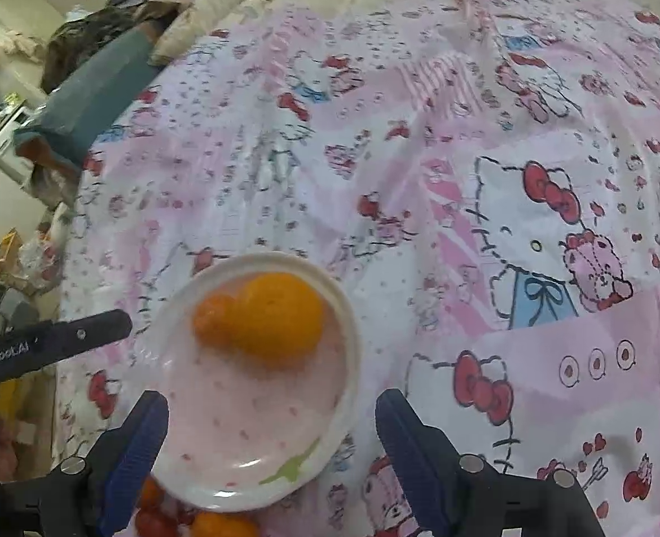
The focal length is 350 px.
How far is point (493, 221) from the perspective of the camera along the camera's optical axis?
23.3 centimetres

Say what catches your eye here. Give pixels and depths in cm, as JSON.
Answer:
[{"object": "larger orange", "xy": [279, 321], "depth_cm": 21.3}, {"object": "mandarin", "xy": [210, 318], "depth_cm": 25.3}, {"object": "pink-and-white plate", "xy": [228, 437], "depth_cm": 22.8}]

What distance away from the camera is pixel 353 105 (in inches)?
14.55

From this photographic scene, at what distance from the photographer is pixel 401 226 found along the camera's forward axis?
27.2 cm

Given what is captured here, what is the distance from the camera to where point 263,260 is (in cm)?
27.7

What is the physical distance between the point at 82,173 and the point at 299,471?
0.505 metres

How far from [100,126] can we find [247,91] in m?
0.246

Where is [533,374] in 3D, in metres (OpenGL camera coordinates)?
(0.127, -0.059, -0.178)

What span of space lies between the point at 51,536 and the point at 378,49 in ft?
1.748

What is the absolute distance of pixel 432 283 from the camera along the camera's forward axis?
0.222 m

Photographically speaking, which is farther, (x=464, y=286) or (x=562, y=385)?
(x=464, y=286)

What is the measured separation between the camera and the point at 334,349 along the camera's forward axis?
232 mm

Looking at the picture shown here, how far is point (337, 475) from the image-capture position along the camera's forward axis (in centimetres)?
18.9

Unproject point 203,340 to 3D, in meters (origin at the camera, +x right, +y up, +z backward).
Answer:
(-0.098, -0.055, -0.254)

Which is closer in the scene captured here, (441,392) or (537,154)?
(441,392)

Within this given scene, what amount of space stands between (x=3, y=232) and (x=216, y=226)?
243.6cm

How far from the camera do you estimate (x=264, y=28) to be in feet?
1.671

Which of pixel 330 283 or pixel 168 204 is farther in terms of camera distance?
pixel 168 204
